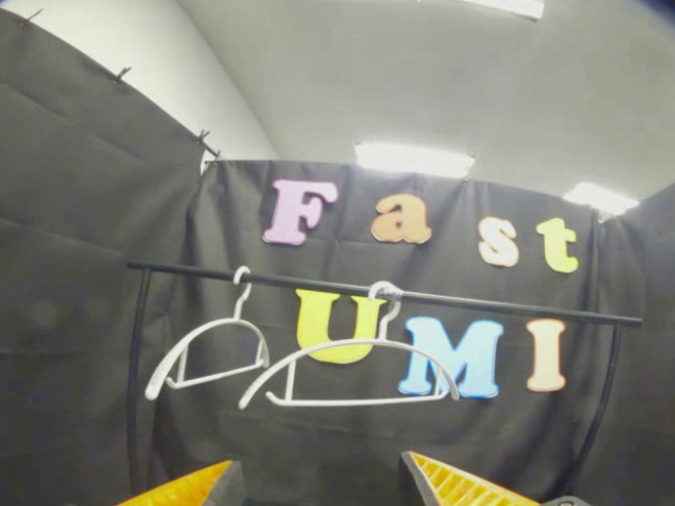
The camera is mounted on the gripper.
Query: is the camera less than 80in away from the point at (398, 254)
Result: Yes
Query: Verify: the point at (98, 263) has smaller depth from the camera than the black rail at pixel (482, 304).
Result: No
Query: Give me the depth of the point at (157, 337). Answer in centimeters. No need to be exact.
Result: 104cm
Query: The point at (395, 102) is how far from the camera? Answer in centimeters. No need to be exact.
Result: 258cm
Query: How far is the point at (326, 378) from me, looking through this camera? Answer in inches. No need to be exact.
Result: 42in
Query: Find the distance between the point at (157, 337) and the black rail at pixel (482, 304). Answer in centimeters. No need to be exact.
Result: 110cm
